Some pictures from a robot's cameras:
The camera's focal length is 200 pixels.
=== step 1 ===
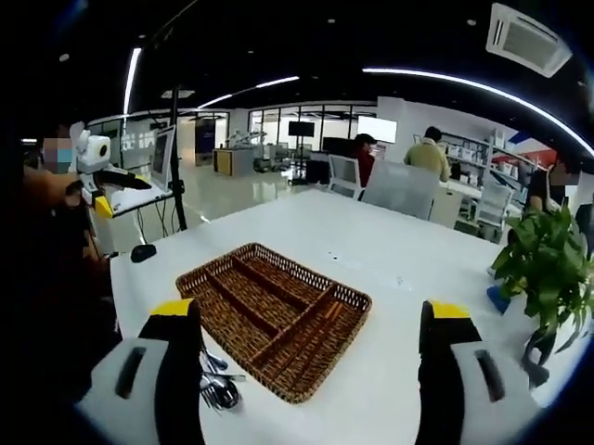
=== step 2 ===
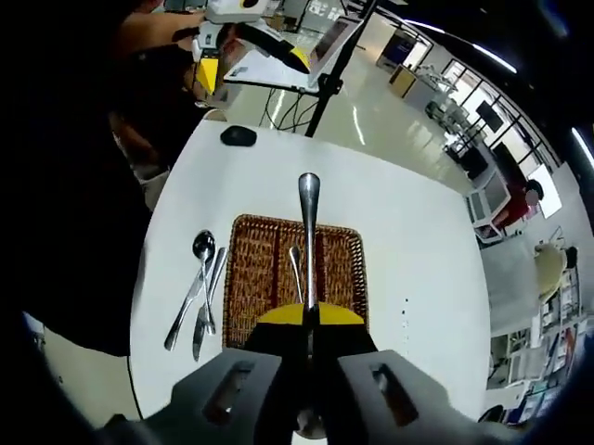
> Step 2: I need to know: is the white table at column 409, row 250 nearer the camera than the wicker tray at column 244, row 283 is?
No
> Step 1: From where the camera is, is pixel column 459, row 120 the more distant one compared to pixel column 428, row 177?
Yes
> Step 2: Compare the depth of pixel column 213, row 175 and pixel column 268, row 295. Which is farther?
The farther one is pixel column 213, row 175.
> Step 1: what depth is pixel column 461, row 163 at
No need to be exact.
3.7 meters.
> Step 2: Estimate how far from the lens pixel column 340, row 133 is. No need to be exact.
Roughly 2.1 meters.
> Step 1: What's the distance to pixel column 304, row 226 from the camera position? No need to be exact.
It's 0.8 meters away.
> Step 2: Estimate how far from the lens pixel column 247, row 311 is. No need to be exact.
Depth: 0.3 meters.
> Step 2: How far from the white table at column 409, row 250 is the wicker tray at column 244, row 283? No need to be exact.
They're about 0.4 meters apart.
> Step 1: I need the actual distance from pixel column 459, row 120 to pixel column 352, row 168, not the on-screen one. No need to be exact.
I get 4.1 meters.
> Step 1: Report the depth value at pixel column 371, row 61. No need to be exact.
Pixel column 371, row 61 sits about 2.5 meters away.
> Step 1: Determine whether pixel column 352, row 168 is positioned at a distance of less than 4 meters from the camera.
Yes
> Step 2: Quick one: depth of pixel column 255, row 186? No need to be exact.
The depth is 0.4 meters.
